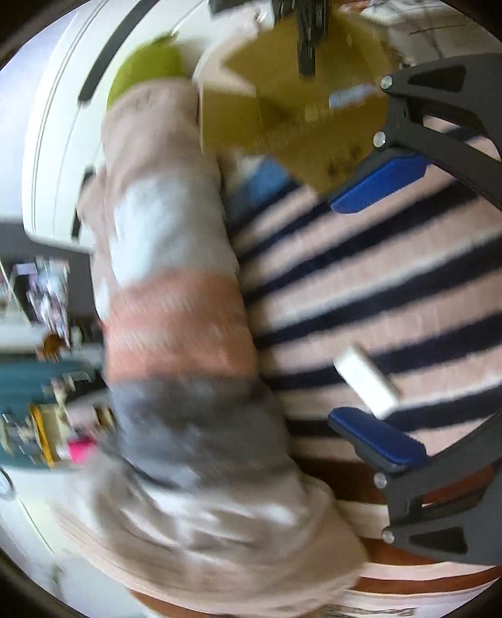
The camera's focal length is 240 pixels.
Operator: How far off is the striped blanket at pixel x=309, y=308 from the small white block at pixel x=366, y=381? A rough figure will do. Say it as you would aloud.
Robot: Twelve centimetres
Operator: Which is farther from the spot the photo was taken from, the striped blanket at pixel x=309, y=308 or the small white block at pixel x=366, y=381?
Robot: The striped blanket
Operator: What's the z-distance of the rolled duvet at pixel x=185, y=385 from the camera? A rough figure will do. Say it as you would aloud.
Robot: Twenty-six centimetres
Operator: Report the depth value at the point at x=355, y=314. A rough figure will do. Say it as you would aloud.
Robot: Twenty-six centimetres
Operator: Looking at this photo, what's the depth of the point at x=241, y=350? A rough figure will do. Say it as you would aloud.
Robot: Thirty-one centimetres
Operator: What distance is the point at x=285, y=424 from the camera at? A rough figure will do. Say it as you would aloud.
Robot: Thirty-one centimetres
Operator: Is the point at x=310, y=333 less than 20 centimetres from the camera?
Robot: No
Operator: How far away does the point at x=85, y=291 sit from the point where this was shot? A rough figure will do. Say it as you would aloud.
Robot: One hundred seven centimetres
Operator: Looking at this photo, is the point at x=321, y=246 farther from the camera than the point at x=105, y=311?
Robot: No
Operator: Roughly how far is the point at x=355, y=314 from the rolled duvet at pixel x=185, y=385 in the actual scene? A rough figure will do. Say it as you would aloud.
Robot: Twenty-one centimetres
